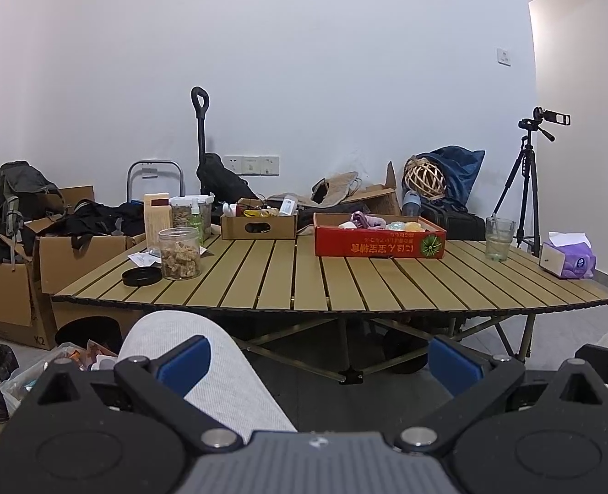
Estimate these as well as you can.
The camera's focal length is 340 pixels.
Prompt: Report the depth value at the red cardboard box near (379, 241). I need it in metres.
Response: The depth is 0.807 metres.

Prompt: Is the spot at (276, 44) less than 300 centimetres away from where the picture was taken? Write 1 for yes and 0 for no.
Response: 1

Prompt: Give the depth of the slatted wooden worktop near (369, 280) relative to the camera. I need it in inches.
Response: It's roughly 26.3 inches from the lens.

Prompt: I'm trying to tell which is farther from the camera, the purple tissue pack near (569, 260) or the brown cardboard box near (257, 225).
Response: Looks like the brown cardboard box.

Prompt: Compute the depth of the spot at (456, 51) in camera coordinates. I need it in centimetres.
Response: I'd say 140.5 centimetres.

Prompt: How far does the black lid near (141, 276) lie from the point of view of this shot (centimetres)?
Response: Depth: 62.7 centimetres.

